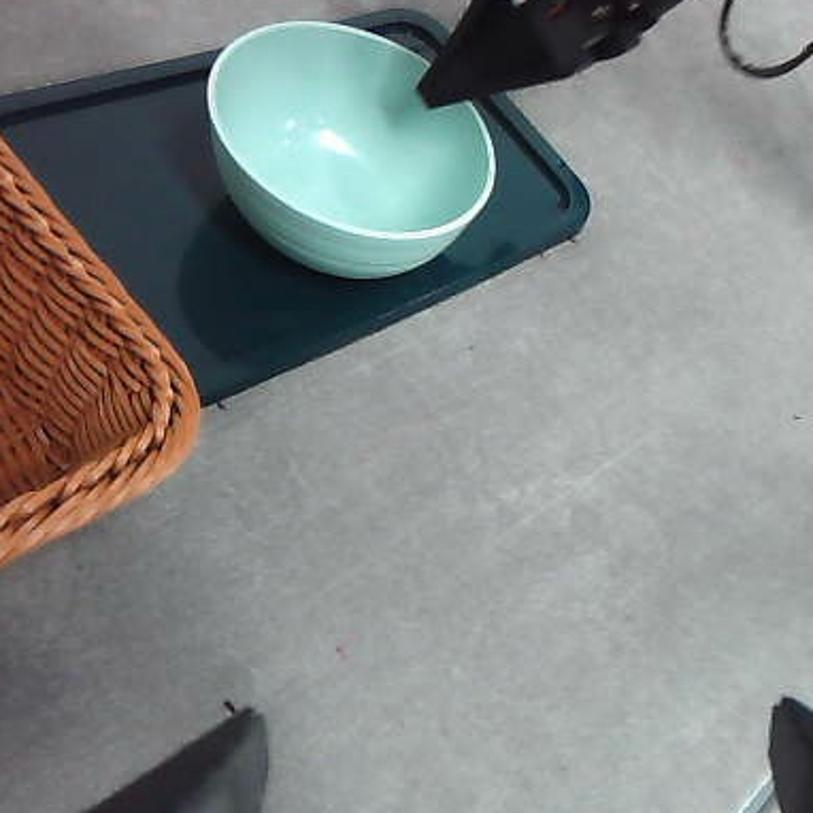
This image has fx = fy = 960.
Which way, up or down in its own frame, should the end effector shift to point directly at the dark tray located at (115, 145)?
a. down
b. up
b. up
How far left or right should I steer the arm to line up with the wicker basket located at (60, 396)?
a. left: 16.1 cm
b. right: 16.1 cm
a. left: 16.1 cm
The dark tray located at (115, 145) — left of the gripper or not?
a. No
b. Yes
b. Yes
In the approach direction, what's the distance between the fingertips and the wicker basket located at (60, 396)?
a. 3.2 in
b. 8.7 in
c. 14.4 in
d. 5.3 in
b. 8.7 in
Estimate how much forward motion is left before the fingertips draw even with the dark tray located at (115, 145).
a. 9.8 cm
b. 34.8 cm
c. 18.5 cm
b. 34.8 cm
